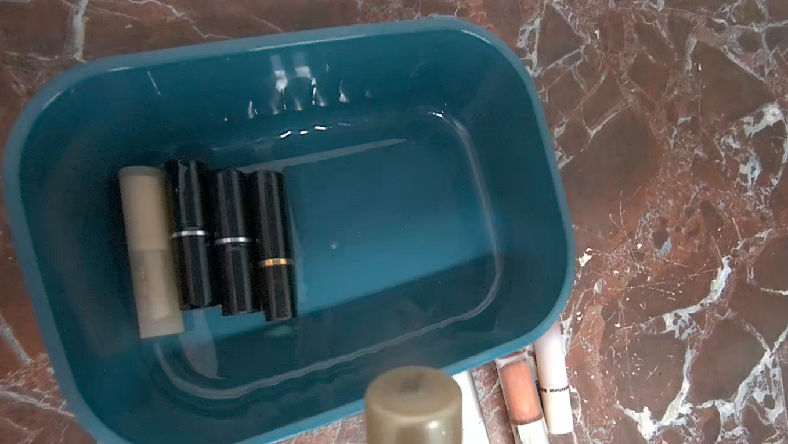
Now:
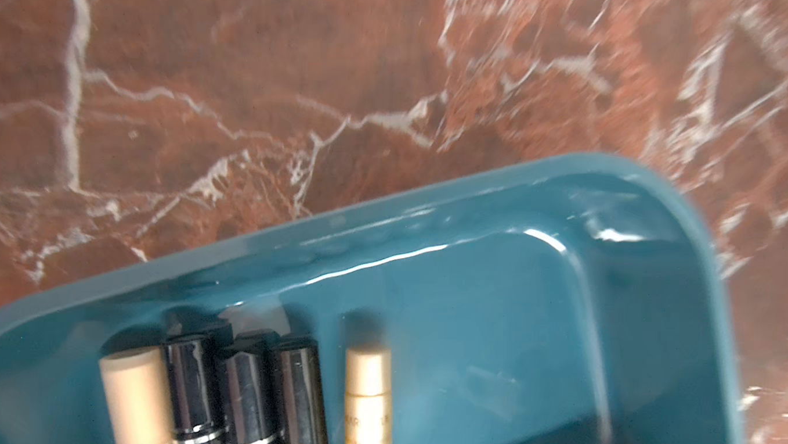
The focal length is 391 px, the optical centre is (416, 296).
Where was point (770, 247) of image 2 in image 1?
[587, 150]
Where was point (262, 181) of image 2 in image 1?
hidden
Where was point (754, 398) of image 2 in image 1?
[590, 257]
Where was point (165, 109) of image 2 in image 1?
[154, 12]
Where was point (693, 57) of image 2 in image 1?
[522, 22]
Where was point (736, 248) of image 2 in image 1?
[563, 149]
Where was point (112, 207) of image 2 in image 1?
hidden
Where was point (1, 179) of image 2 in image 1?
[20, 45]
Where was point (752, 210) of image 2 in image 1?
[572, 124]
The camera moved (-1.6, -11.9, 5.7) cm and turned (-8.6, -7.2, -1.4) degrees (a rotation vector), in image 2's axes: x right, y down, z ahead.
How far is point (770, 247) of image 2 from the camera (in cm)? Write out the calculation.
Same point in image 1: (587, 150)
Lens distortion: small, but non-square pixels can throw off triangulation
Depth ~ 20.5 cm
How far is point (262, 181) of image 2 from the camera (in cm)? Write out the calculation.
Same point in image 1: hidden, so can't triangulate
Depth ~ 16.9 cm
